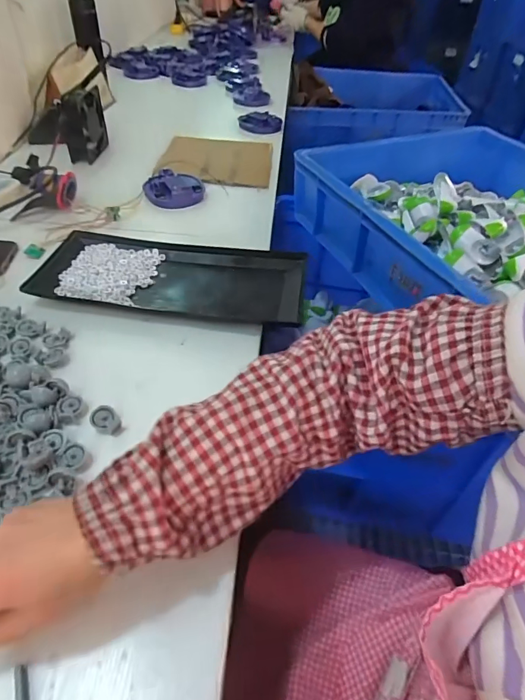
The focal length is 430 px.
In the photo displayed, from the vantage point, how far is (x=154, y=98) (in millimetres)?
1221

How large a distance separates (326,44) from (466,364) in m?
2.075

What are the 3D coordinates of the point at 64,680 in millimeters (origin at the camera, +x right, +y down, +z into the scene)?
(-133, 220, 304)

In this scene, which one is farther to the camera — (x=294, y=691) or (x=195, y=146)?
(x=195, y=146)

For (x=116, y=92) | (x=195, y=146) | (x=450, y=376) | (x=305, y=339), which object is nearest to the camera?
(x=450, y=376)

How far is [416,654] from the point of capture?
1.427 ft

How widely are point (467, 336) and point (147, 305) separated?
1.317 feet

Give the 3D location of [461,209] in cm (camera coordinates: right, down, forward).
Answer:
(29.2, -20.7, 62.4)

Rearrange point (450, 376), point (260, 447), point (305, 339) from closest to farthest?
point (450, 376) → point (260, 447) → point (305, 339)

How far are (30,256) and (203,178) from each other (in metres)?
0.352

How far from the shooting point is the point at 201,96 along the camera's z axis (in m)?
1.240

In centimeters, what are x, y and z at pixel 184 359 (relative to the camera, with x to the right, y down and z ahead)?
(-9.3, 1.0, 52.2)

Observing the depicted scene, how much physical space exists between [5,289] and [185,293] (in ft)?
0.775

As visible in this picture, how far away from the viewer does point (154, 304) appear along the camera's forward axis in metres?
0.563

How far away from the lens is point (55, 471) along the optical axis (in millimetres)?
374

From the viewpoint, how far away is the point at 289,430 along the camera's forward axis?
1.020ft

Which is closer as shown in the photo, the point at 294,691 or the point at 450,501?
the point at 294,691

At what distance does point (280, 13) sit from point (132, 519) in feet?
7.659

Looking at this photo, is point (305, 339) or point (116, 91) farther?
point (116, 91)

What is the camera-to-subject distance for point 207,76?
4.190ft

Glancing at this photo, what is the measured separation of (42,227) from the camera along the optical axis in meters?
0.681

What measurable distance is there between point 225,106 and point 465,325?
1.220 metres

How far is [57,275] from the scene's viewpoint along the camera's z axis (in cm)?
57.6
